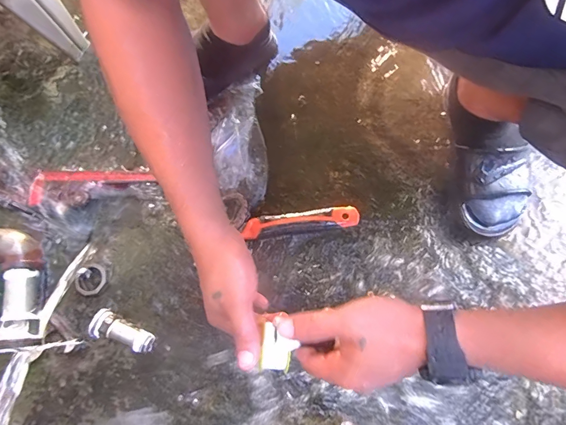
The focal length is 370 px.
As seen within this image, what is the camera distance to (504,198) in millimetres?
522

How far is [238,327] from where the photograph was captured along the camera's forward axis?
0.326m

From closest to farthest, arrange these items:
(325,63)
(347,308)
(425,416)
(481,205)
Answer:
(347,308) < (425,416) < (481,205) < (325,63)

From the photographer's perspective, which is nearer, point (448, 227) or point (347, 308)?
point (347, 308)

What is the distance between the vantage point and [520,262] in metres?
0.534

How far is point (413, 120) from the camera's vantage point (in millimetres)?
604

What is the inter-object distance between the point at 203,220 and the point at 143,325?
0.906 feet

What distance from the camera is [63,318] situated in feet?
1.755

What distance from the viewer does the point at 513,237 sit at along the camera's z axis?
53.9 cm

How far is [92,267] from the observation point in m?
0.551

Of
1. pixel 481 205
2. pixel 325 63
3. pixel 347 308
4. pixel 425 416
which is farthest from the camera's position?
pixel 325 63

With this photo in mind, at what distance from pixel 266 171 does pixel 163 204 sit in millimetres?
168

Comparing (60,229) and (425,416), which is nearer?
(425,416)

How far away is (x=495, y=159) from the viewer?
1.699ft

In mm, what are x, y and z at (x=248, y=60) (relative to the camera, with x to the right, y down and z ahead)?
(-57, -253, 614)

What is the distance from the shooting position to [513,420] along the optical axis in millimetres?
482

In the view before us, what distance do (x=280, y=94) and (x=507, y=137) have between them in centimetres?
34.8

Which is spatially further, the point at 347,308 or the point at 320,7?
the point at 320,7

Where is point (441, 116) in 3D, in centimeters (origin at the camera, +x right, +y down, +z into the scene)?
(25.7, -15.5, 59.7)

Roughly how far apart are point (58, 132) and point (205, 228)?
431mm

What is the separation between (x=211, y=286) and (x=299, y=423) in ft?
0.938

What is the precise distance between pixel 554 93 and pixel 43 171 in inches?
25.63

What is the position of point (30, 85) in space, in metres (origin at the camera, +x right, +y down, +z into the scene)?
(-0.435, -0.219, 0.633)
